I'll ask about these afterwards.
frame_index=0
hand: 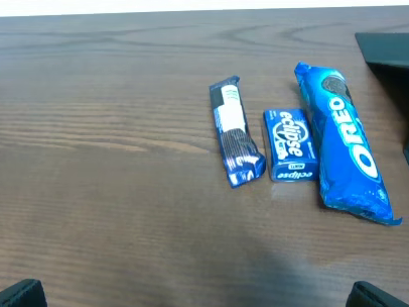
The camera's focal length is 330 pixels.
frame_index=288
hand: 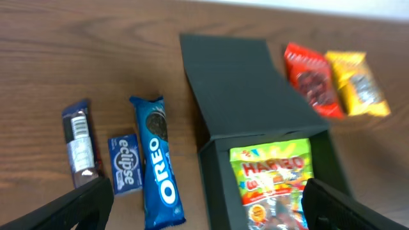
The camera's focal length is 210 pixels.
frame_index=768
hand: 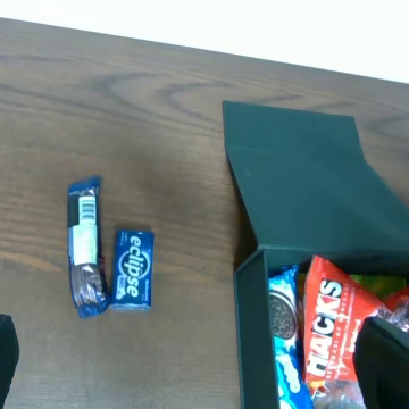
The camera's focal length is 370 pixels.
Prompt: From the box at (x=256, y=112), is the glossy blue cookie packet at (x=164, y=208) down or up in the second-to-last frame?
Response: Down.

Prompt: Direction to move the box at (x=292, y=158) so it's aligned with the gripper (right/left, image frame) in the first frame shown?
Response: Left.

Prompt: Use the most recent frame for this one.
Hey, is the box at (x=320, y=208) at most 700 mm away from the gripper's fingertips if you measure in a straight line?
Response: Yes.

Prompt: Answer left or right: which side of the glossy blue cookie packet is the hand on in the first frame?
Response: Left.

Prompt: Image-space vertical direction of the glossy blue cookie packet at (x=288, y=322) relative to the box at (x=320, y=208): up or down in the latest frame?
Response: Down.

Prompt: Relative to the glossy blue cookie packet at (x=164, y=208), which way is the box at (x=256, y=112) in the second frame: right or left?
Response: Right.

